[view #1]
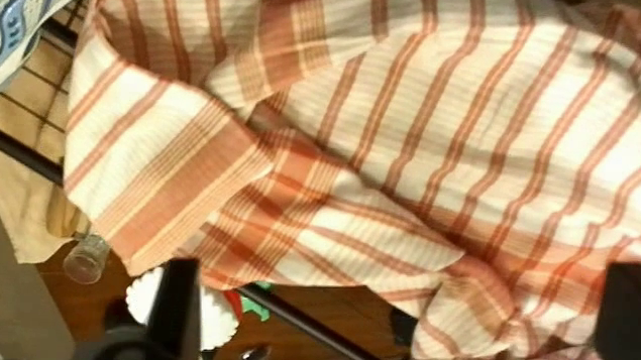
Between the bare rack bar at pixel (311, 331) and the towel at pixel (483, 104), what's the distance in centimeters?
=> about 25.0 cm
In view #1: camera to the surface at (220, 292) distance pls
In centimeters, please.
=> about 94.4 cm
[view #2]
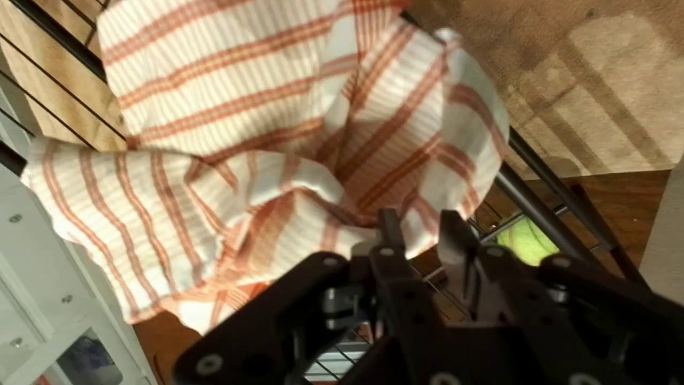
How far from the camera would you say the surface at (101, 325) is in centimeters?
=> about 197.7 cm
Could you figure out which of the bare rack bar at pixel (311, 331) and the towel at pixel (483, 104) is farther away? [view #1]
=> the bare rack bar
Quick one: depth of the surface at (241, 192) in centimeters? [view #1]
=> about 50.5 cm
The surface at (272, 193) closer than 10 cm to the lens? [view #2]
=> nope
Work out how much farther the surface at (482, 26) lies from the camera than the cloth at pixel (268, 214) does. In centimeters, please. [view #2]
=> about 24.6 cm
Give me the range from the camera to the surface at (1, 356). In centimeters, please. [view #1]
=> about 224.4 cm
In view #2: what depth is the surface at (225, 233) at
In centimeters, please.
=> about 26.5 cm
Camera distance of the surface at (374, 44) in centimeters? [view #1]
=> about 44.7 cm
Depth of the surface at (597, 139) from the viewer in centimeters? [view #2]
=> about 53.3 cm
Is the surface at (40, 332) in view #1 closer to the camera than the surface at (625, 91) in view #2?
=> nope
